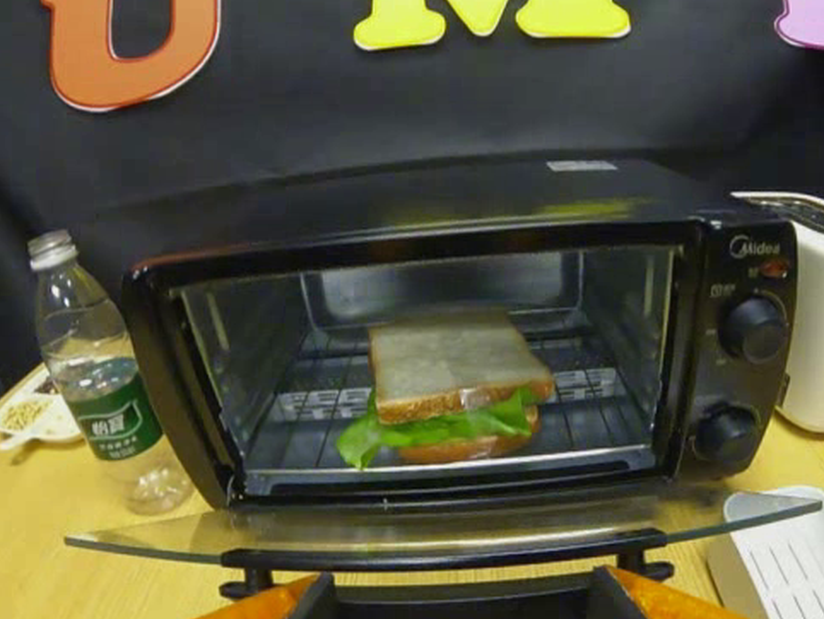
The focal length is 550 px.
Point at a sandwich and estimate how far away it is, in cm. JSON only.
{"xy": [457, 373], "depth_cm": 29.1}
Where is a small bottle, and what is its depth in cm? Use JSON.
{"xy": [86, 342], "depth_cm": 26.5}
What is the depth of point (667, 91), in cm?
54.5
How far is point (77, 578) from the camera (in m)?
0.253
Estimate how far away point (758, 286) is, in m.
0.225
